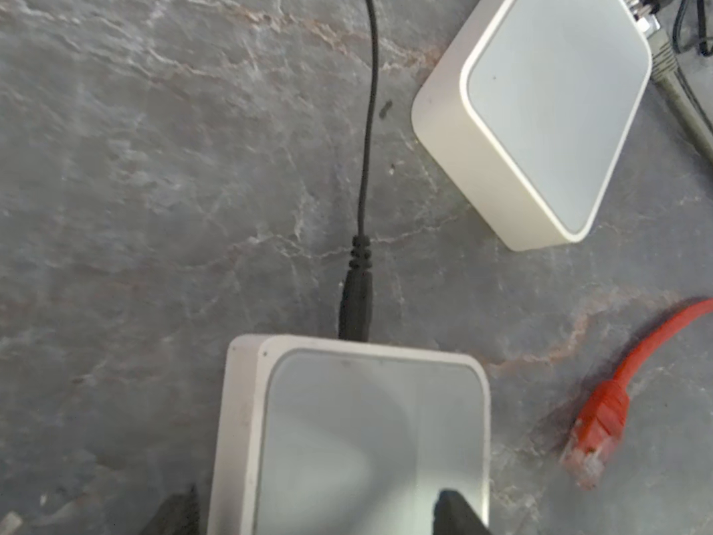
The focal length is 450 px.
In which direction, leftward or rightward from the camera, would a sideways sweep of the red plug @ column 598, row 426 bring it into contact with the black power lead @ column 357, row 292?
leftward
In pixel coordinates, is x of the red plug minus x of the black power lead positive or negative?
positive
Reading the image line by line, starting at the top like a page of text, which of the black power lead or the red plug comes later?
the red plug
